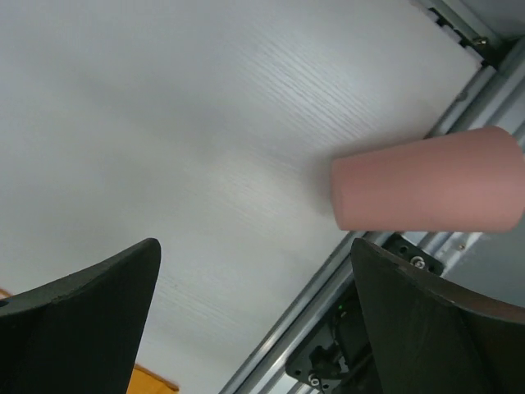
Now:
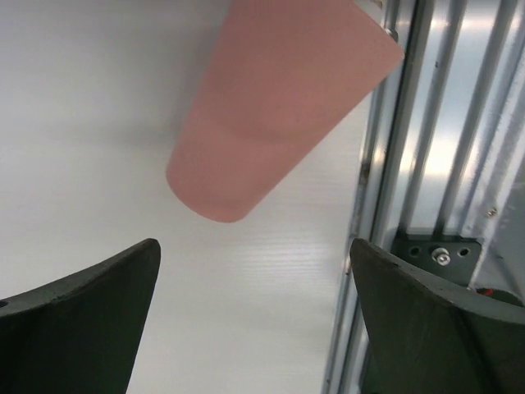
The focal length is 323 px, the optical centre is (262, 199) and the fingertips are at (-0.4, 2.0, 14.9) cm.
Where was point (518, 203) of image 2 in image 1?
[478, 251]
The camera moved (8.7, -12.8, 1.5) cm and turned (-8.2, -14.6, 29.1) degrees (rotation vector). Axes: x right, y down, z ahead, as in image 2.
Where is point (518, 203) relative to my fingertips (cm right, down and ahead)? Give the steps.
In image 1: (478, 251)
Lens distortion: small
With the camera's turn undone = (478, 251) rotated by (8.2, 14.6, -29.1) degrees = (611, 48)
Shift in y = 48 − 203 = -155 px
Pixels from centre = 48 − 199 = -151 px
Depth = (focal length × move down − pixels from centre × move ahead) ÷ shift = (323 × (-12.8) − (-151) × 1.5) ÷ (-155) = (-4134.4 − (-226.5)) ÷ (-155) = -3907.9 ÷ (-155) = 25.2 cm
Right of the camera ≈ 20.3 cm
Down from the camera ≈ 0.3 cm
Offset = (right, down, depth) − fingertips = (20.3, 0.3, 25.2) − (-0.4, 2.0, 14.9) = (20.7, -1.7, 10.3) cm
Between the fingers? no
